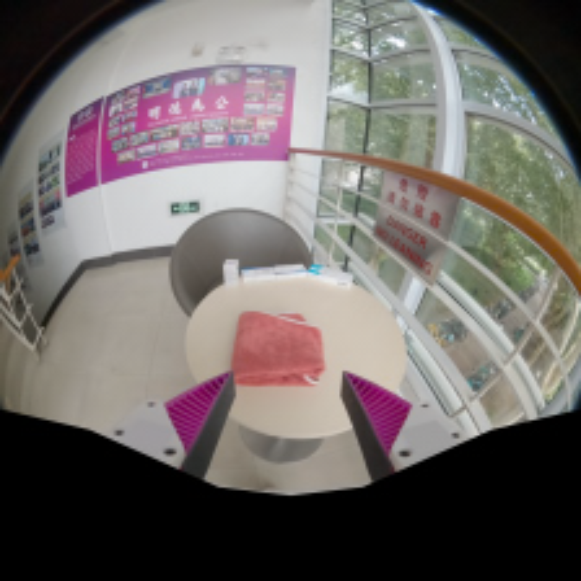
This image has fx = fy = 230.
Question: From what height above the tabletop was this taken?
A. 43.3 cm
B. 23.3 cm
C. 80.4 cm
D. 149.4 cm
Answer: A.

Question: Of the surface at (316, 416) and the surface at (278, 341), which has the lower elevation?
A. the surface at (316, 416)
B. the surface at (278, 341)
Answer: A.

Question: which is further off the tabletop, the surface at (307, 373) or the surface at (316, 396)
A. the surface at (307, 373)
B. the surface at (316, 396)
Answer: A.

